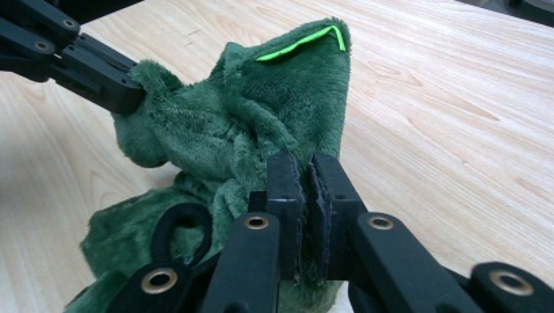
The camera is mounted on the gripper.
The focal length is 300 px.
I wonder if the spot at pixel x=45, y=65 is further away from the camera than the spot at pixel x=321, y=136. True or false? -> True
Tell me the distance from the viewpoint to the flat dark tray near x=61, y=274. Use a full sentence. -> No flat dark tray in view, so I can't say.
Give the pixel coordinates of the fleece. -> x=245, y=122
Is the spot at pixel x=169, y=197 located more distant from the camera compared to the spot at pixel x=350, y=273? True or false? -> True
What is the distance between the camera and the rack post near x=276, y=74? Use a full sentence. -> This photo doesn't show any rack post.
